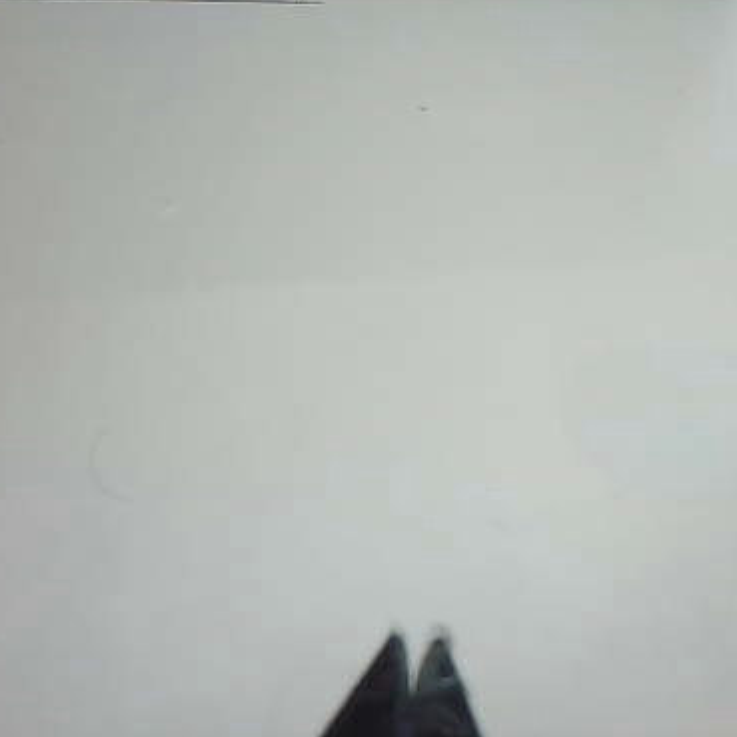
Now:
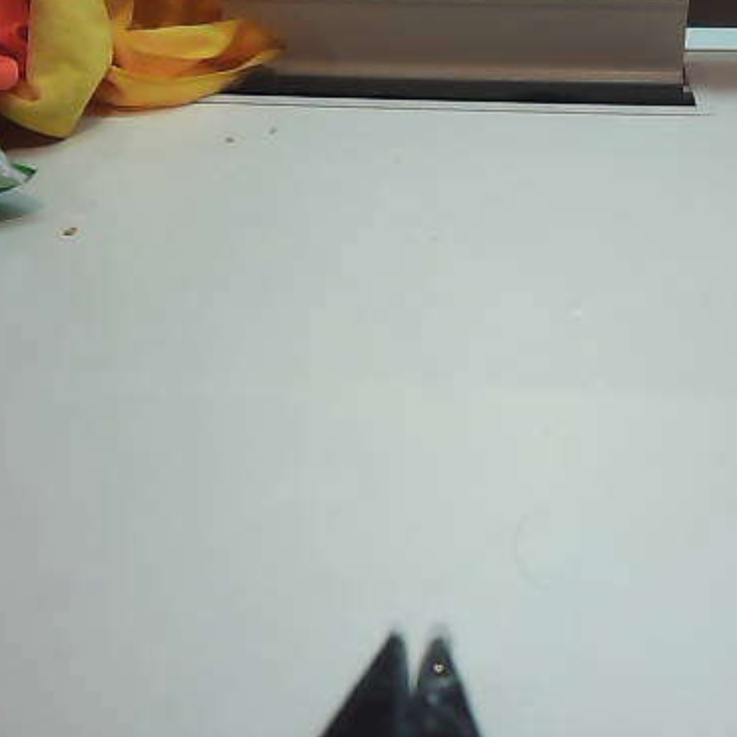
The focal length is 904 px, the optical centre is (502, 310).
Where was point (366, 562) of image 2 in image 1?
out of view
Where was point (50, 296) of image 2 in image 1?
out of view
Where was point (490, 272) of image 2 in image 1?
[63, 175]
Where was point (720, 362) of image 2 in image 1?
[321, 247]
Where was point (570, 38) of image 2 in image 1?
out of view
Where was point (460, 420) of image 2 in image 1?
[23, 338]
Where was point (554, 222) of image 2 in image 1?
[142, 117]
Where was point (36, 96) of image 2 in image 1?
out of view
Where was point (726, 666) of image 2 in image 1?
[317, 536]
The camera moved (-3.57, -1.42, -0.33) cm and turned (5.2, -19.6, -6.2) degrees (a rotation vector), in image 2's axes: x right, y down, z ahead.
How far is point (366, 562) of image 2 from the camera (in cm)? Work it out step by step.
Match in image 1: out of view, so can't triangulate
Estimated depth ≈ 29.1 cm
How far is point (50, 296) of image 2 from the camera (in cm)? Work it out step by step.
Match in image 1: out of view, so can't triangulate
Estimated depth ≈ 42.9 cm
